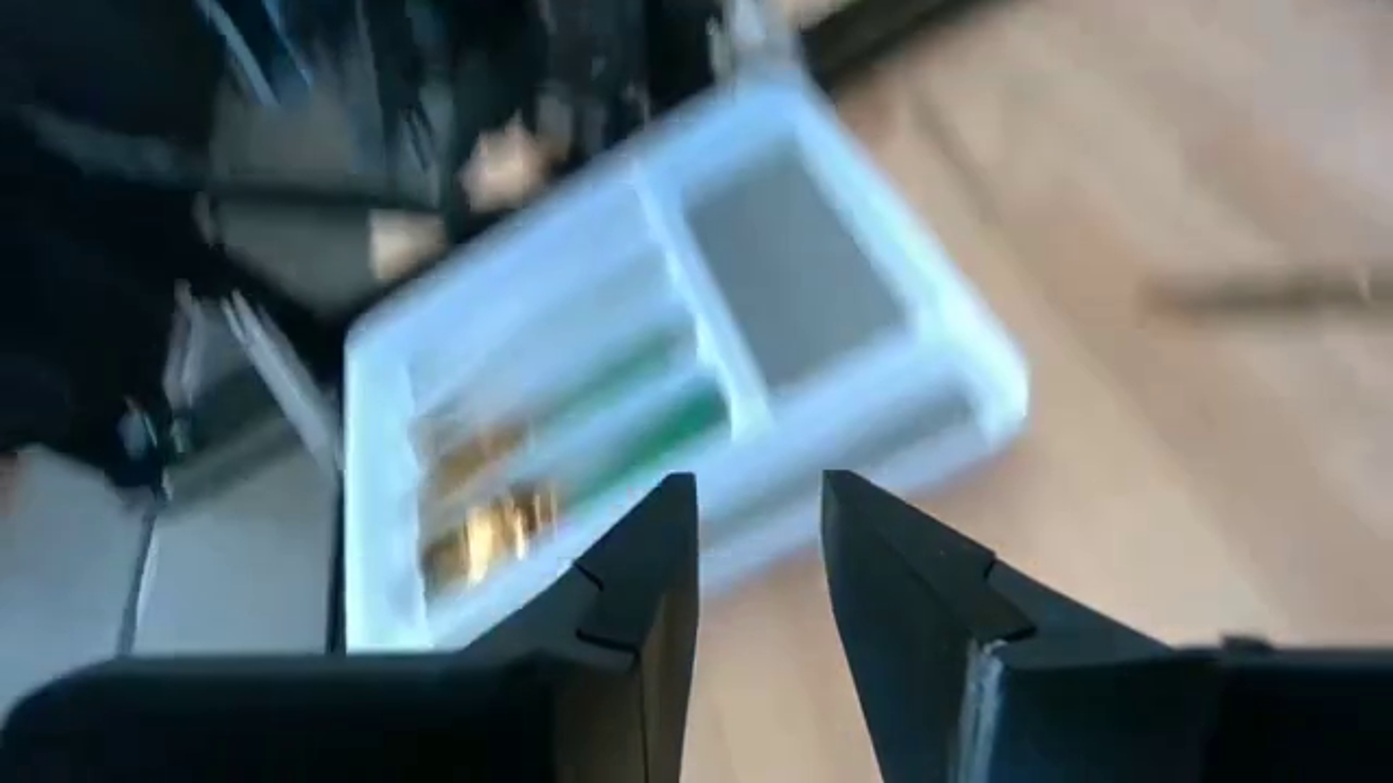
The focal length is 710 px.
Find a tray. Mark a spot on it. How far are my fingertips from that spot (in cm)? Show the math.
Where the fingertips would meet: pixel (762, 509), depth ≈ 10.9 cm
Tray: pixel (651, 373), depth ≈ 42.1 cm
Ahead = object depth − fingertip depth = 42.1 − 10.9 = 31.2 cm
Right of the fingertips ≈ -3.5 cm
Down from the fingertips ≈ -2.8 cm
Straight-line distance = √(ahead² + right² + down²) = √(31.2² + (-3.5)² + (-2.8)²) = 31.5 cm
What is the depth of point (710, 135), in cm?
49.6
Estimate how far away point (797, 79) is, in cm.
46.6
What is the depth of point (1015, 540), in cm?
32.6
